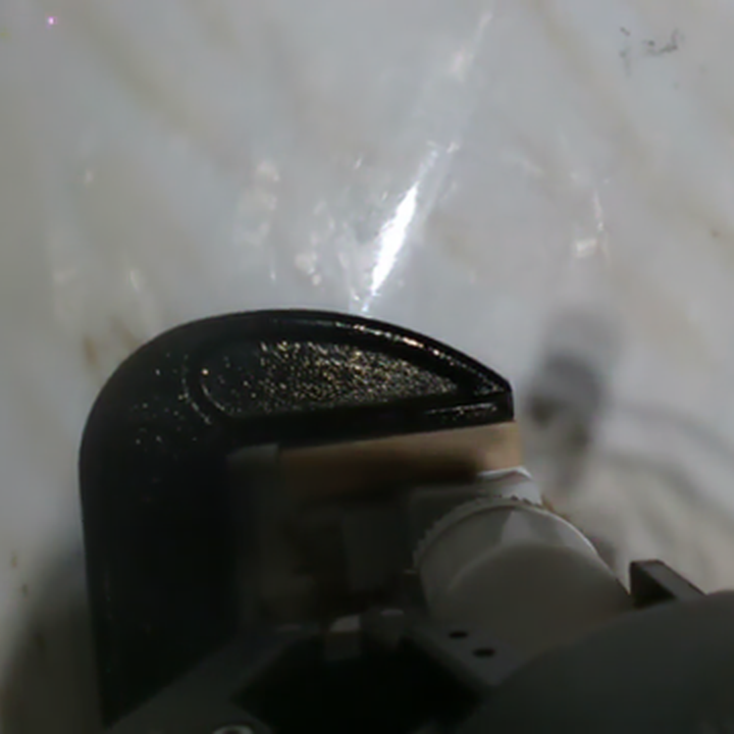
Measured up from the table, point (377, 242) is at 0.0 cm.
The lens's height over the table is 30.6 cm.
